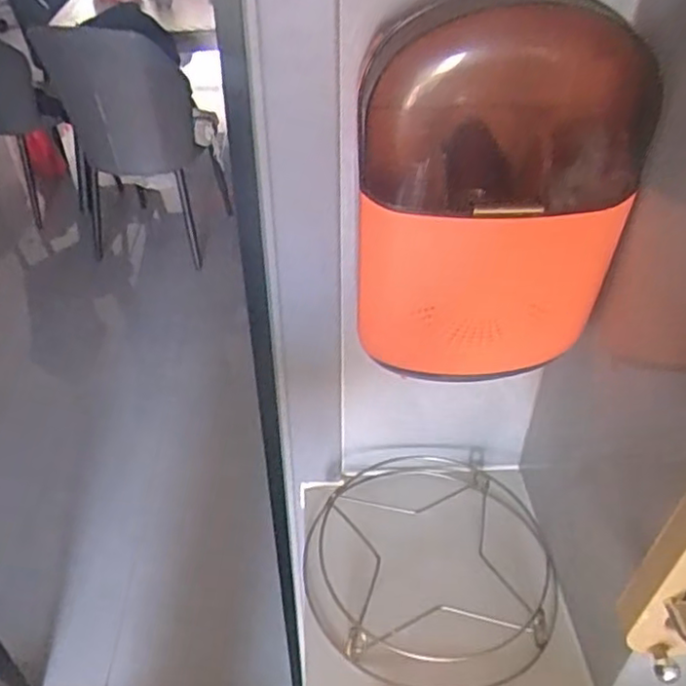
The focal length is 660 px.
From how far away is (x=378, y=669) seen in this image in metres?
0.613

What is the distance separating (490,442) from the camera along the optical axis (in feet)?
2.486

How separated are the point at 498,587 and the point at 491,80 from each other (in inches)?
18.01

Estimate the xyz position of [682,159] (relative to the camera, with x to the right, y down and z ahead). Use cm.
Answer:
(23.2, -12.6, 45.9)

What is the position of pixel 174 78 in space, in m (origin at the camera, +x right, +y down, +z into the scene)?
(-0.515, -0.810, 2.042)

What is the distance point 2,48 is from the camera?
2291 mm

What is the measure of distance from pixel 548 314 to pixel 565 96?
164 mm

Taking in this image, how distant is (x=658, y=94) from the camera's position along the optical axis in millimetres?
434

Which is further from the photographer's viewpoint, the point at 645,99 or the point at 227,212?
the point at 227,212

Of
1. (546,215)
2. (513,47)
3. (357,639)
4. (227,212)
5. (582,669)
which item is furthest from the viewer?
(227,212)

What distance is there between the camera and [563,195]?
1.517 ft

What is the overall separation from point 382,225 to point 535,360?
19.4cm

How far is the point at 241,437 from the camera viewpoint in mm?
1880

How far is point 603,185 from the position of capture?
468mm

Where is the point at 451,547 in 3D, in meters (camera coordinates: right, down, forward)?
(0.111, 0.210, 0.681)

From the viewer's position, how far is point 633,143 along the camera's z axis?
1.505ft

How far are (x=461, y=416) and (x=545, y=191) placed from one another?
1.041ft

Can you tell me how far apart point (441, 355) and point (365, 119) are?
0.650 ft

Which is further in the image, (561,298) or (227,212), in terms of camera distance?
(227,212)

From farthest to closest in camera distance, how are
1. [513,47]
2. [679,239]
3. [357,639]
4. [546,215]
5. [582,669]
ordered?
[582,669] → [357,639] → [679,239] → [546,215] → [513,47]

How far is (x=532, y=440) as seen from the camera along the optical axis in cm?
75.1

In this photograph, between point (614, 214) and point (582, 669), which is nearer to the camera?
point (614, 214)

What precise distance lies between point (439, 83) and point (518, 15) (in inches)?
2.52
